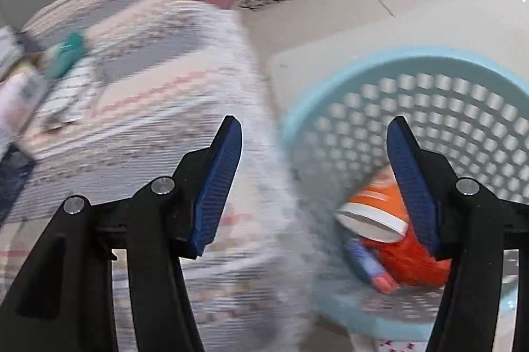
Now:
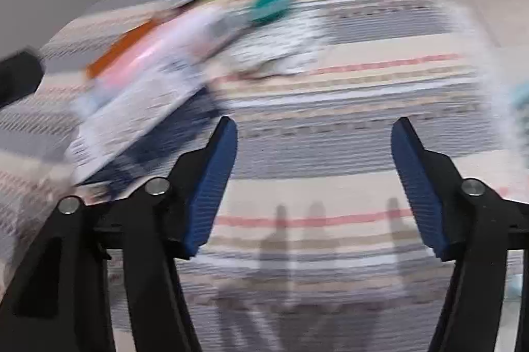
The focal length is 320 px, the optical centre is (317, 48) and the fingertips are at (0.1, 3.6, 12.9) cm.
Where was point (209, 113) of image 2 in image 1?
[27, 166]
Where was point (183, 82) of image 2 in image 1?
out of view
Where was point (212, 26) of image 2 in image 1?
[19, 93]
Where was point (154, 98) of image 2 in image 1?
out of view
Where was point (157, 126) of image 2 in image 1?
out of view
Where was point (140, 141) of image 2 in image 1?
out of view
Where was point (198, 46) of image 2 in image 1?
[10, 114]
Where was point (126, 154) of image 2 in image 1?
out of view
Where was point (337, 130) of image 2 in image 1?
[99, 168]
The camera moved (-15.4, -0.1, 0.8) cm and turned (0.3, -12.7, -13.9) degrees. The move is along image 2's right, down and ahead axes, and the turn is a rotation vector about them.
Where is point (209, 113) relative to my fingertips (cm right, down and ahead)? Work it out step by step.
Same point in image 1: (27, 166)
Lens distortion: too large to triangulate
Depth by eye ~ 22.6 cm
Right of the camera ~ -8.1 cm
Down from the camera ~ 4.9 cm
From the fingertips = (right, down, depth) - fingertips = (-8.1, 4.9, 22.6) - (0.1, 3.6, 12.9) = (-8.2, 1.3, 9.7) cm
Would closing now pinch that exact spot? no
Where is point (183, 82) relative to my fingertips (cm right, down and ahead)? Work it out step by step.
Same point in image 1: out of view, so can't triangulate
Depth by eye ~ 20.9 cm
Right of the camera ~ -9.4 cm
Down from the camera ~ 2.4 cm
From the fingertips = (right, down, depth) - fingertips = (-9.4, 2.4, 20.9) - (0.1, 3.6, 12.9) = (-9.5, -1.2, 8.0) cm
Would closing now pinch that exact spot? no
